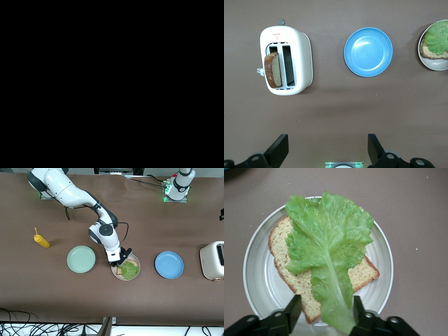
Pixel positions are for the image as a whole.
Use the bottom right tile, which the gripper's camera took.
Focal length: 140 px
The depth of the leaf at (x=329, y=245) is 16.6 centimetres.
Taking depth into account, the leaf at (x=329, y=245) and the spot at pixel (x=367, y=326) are 9.8 centimetres apart.
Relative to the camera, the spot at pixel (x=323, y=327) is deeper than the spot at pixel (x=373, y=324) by 7.8 centimetres.
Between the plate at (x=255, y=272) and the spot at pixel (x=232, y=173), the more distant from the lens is the spot at pixel (x=232, y=173).
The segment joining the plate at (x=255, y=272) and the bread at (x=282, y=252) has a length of 4.8 centimetres.
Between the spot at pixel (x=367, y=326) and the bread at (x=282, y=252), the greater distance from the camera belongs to the bread at (x=282, y=252).
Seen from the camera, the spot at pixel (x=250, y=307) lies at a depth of 19.4 centimetres.
